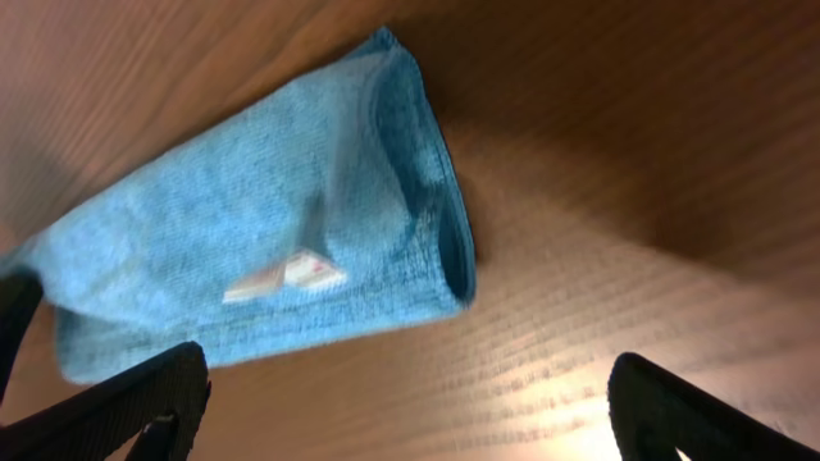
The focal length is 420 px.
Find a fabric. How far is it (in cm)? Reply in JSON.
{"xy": [320, 174], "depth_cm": 14.5}
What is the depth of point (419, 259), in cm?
13.4
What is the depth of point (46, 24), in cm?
25.4
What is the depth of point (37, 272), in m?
0.24
